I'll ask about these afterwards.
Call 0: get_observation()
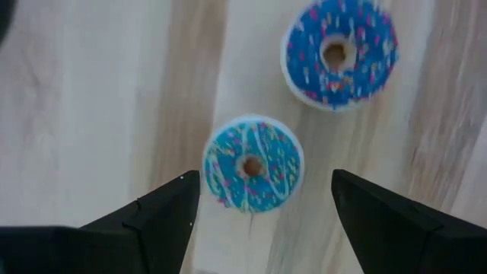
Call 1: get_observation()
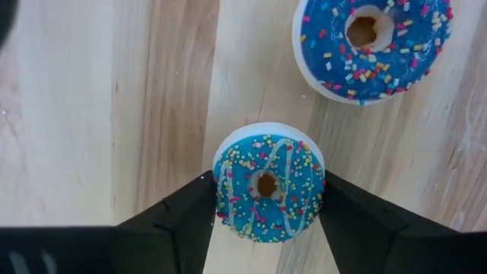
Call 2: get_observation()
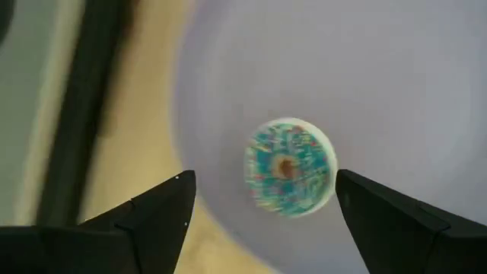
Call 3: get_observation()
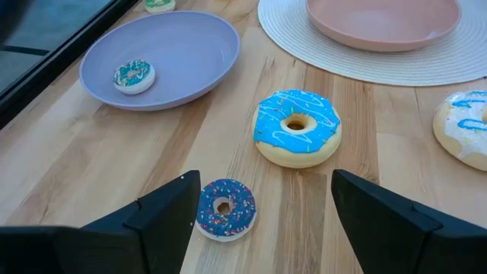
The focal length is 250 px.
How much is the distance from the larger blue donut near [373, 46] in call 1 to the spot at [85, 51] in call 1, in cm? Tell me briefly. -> Roughly 11.0 centimetres.
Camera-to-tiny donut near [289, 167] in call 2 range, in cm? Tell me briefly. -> 12.1 centimetres or so.
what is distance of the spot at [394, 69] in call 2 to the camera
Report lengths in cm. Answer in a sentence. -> It's roughly 12.5 centimetres from the lens.
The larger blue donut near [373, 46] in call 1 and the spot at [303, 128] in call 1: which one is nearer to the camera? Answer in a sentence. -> The larger blue donut near [373, 46] in call 1 is nearer.
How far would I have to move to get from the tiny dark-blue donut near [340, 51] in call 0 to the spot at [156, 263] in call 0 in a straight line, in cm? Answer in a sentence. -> My estimate is 10.1 centimetres.
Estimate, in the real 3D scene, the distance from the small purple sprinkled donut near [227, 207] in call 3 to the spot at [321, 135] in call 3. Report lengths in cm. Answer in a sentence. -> That's roughly 9.6 centimetres.
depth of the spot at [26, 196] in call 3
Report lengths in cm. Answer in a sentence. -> The spot at [26, 196] in call 3 sits about 21.9 centimetres away.
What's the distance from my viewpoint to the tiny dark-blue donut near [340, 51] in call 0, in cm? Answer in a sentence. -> That's 10.2 centimetres.
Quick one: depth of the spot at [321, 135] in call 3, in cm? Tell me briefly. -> Estimated at 20.3 centimetres.
